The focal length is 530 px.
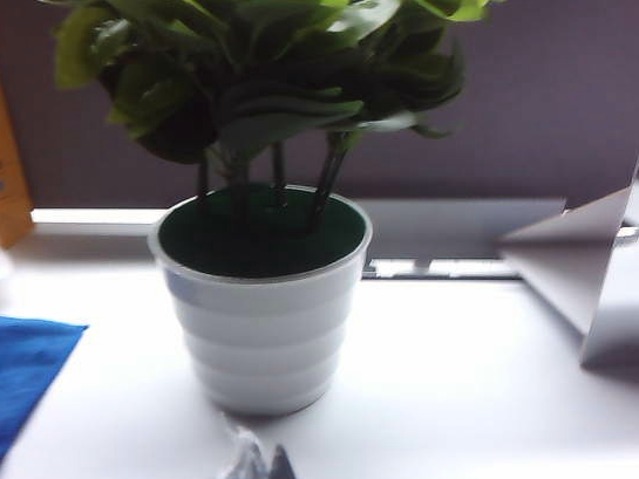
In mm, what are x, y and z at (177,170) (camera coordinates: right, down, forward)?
(-180, -88, 676)

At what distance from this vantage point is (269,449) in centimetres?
37.9

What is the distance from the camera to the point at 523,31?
0.591 meters

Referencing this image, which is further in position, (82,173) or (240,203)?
(82,173)

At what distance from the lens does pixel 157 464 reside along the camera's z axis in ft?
1.202

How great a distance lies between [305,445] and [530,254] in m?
0.368

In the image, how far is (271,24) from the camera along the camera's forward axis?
0.248m

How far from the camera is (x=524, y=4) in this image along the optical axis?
579 millimetres

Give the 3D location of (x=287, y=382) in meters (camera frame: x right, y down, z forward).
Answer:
(-0.023, 0.104, 0.385)

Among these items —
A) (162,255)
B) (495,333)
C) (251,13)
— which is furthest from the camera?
(495,333)

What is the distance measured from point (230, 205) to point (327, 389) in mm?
168

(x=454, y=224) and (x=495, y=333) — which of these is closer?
(x=495, y=333)

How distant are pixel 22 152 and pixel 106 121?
0.389 ft

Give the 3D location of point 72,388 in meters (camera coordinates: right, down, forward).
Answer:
(-0.203, 0.122, 0.435)

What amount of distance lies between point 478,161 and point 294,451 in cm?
43.4

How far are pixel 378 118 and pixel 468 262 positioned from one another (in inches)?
15.05

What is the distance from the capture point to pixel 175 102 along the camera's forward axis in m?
0.288

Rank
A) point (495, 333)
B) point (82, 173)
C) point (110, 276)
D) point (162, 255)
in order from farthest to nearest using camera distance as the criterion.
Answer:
point (82, 173), point (110, 276), point (495, 333), point (162, 255)

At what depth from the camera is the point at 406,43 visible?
12.55 inches

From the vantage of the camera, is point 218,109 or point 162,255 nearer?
point 218,109

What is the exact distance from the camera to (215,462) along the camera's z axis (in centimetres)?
36.8

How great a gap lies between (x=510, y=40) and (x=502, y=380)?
14.72 inches

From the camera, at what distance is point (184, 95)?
290 millimetres
